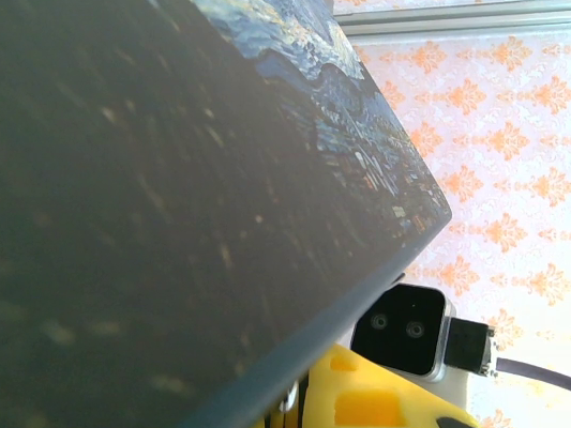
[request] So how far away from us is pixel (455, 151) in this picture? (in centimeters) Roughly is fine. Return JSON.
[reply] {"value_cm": 67}
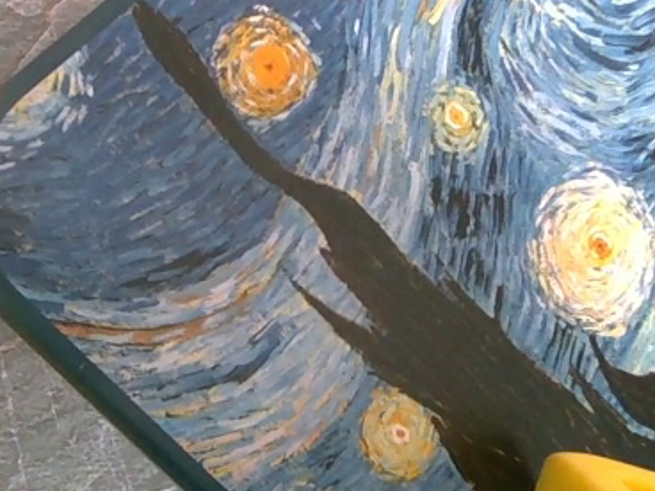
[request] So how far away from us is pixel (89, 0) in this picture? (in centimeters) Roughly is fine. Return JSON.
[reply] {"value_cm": 14}
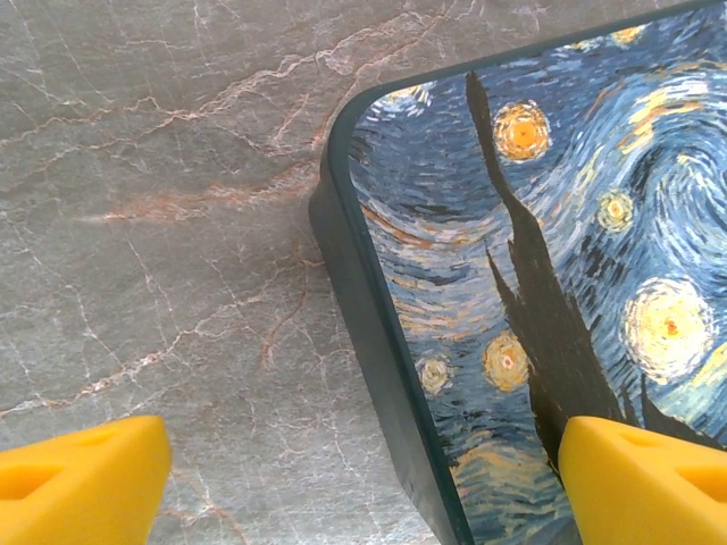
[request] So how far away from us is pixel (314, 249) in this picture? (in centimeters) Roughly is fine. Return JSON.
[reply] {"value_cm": 16}
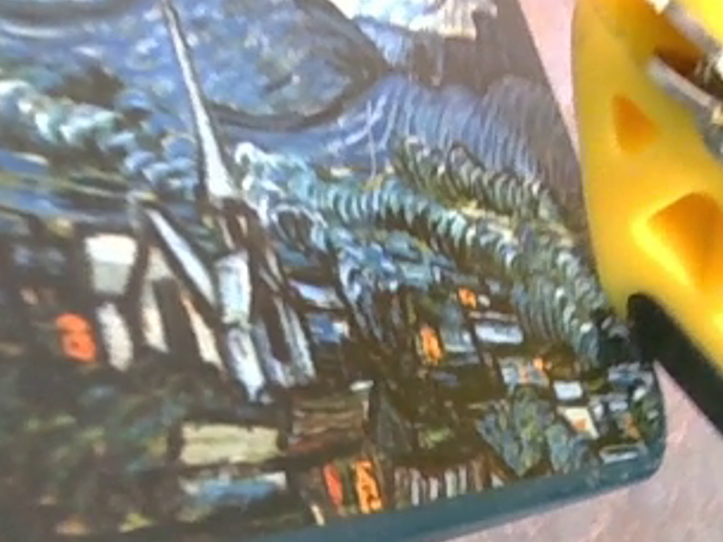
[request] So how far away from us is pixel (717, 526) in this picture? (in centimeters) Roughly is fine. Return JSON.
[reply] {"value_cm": 35}
